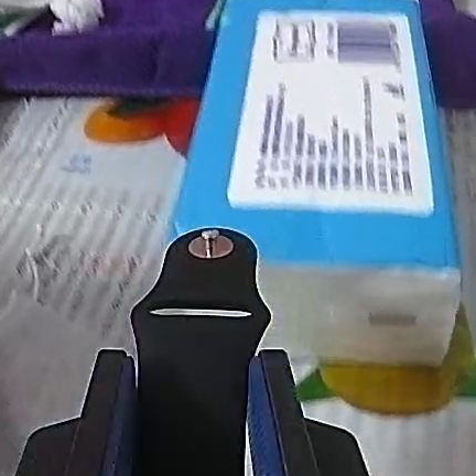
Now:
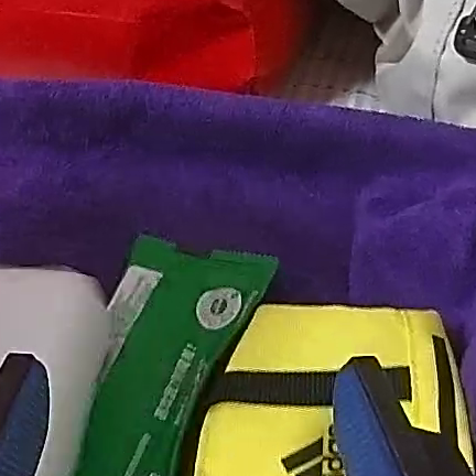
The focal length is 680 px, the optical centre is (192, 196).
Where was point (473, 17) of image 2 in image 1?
out of view
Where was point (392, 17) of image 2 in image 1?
out of view
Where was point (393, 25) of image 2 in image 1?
out of view
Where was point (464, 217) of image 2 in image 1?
out of view
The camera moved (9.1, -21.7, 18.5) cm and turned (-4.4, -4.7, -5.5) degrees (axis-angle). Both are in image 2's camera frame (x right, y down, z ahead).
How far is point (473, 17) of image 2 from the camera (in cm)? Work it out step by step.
In image 1: out of view, so can't triangulate
Depth ≈ 21.7 cm
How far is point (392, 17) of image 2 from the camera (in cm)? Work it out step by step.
In image 1: out of view, so can't triangulate
Depth ≈ 26.6 cm
